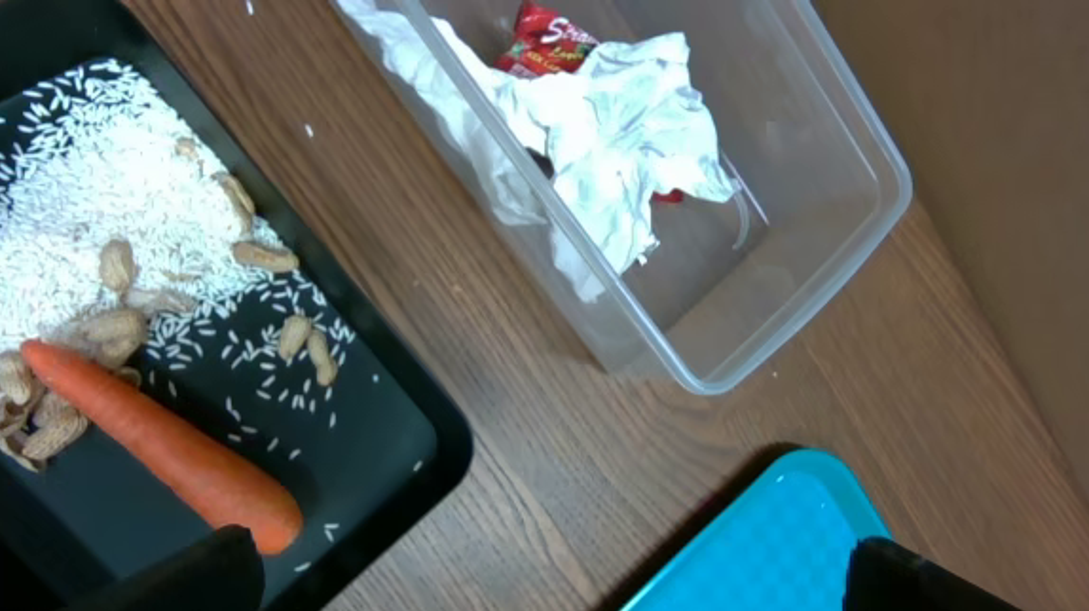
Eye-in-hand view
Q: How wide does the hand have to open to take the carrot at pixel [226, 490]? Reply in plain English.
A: Measured across, the carrot at pixel [226, 490] comes to 2.3 cm.
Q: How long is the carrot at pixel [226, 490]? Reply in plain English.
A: The overall length of the carrot at pixel [226, 490] works out to 13.5 cm.
